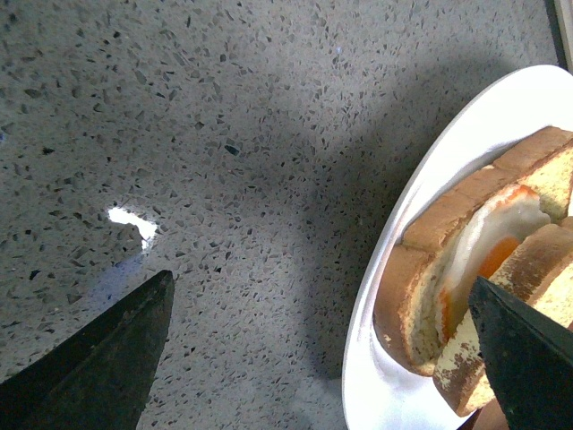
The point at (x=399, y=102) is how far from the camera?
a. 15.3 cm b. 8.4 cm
a
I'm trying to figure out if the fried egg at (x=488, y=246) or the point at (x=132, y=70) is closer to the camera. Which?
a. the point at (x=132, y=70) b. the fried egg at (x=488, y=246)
a
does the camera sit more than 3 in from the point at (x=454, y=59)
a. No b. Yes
b
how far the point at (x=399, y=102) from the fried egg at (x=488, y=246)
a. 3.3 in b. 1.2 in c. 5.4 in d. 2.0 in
a
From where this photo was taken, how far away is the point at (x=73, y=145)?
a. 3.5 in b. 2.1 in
a
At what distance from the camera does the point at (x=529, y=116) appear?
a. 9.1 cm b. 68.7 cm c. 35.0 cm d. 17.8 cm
d
